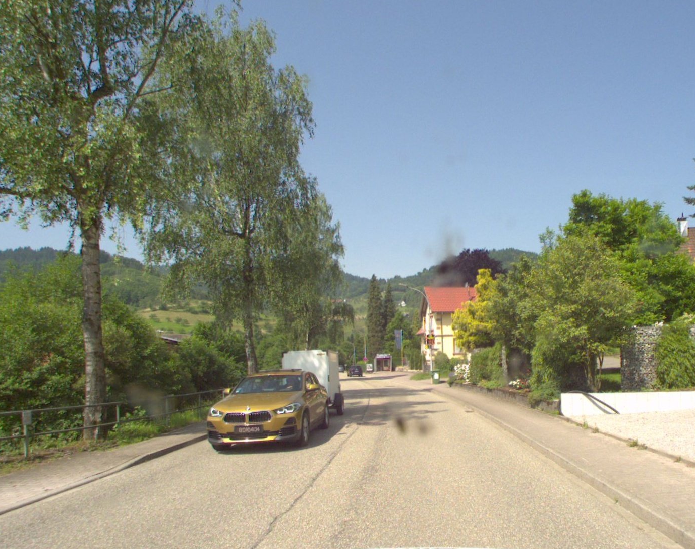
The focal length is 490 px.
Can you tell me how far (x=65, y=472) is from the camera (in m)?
7.92

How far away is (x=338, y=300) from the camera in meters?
53.1

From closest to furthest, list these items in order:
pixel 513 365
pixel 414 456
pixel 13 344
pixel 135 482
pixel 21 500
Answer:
pixel 21 500 → pixel 135 482 → pixel 414 456 → pixel 513 365 → pixel 13 344

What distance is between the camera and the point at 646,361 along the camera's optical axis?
1190 centimetres

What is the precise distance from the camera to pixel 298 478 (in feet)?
21.0

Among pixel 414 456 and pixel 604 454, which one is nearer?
pixel 604 454

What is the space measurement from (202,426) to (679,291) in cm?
1862

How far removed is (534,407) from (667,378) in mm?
3631

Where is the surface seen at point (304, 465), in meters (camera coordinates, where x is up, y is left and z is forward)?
(-2.97, 0.66, 7.46)

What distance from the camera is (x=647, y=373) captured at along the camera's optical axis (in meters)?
11.8

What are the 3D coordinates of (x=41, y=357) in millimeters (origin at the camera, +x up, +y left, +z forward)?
(-3555, 12382, 21733)

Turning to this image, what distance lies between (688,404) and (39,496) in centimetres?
1254

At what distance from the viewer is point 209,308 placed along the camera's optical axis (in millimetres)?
23932

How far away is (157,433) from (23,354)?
36.5 ft

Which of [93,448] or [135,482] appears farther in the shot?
[93,448]

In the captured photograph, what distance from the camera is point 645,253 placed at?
20.0 m

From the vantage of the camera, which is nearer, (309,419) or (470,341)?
(309,419)

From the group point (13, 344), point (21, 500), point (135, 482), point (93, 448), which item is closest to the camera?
point (21, 500)

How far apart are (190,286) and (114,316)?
7201mm

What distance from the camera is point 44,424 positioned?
2035cm

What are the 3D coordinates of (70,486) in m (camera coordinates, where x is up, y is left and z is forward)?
(-2.96, 3.85, 7.03)

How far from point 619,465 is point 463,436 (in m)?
4.26

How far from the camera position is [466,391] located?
2359 cm
